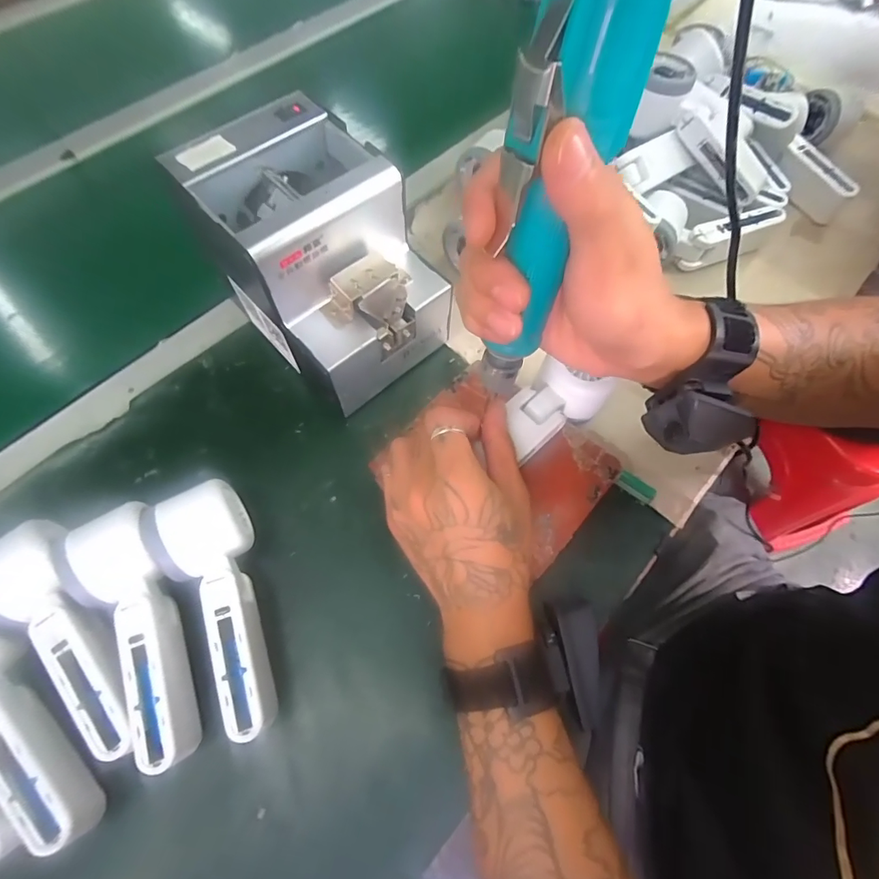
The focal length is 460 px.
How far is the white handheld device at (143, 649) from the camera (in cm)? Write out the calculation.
Edges: (98, 517), (174, 765)
Real size ≈ 16.8 cm
Size in pixels = sqrt((174 - 98)^2 + (765 - 517)^2) = 259 px
Depth = focal length * real size / size in pixels = 460 * 16.8 / 259 = 29.8 cm
